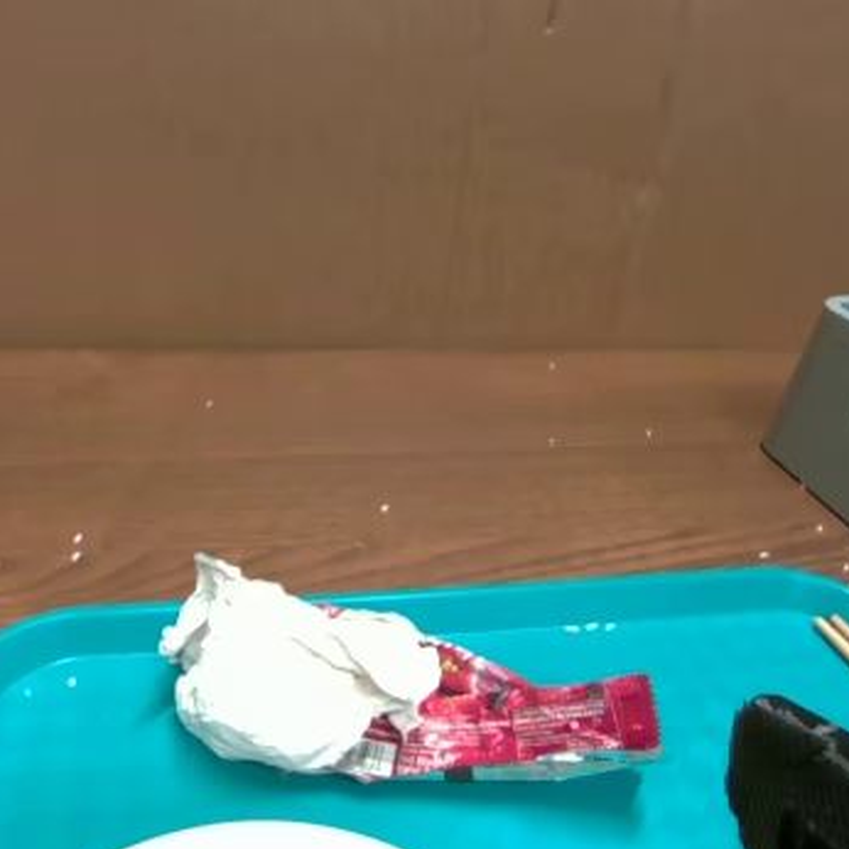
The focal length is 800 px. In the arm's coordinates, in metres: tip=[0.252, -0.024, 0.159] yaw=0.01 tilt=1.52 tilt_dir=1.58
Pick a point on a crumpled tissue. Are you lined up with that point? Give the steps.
Crumpled tissue: pixel (290, 688)
Going straight down, the gripper lands: below the picture
Offset right in the picture: about -0.011 m
Offset up in the picture: about 0.129 m
Picture right, in the arm's axes = (cos(yaw), sin(yaw)) = (cos(0.01), sin(0.01)) = (1.000, 0.010)
Picture up, in the arm's axes = (-sin(yaw), cos(yaw)) = (-0.010, 1.000)
Move = offset right * picture right + offset up * picture up = -0.011 * (1.000, 0.010) + 0.129 * (-0.010, 1.000) = (-0.012, 0.129) m
Target = tip + move = (0.252, -0.024) + (-0.012, 0.129) = (0.240, 0.105) m
Distance to move = sqrt((-0.012)^2 + 0.129^2) = 0.130 m
Lined up (within 0.02 m)? 0.130 >= 0.02, so no
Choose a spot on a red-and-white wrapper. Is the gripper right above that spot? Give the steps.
Red-and-white wrapper: pixel (521, 722)
Going straight down, the gripper lands: below the picture
Offset right in the picture: about 0.070 m
Offset up in the picture: about 0.131 m
Picture right, in the arm's axes = (cos(yaw), sin(yaw)) = (cos(0.01), sin(0.01)) = (1.000, 0.010)
Picture up, in the arm's axes = (-sin(yaw), cos(yaw)) = (-0.010, 1.000)
Move = offset right * picture right + offset up * picture up = 0.070 * (1.000, 0.010) + 0.131 * (-0.010, 1.000) = (0.069, 0.132) m
Target = tip + move = (0.252, -0.024) + (0.069, 0.132) = (0.321, 0.108) m
Distance to move = sqrt(0.069^2 + 0.132^2) = 0.149 m
Lined up (within 0.02 m)? 0.149 >= 0.02, so no
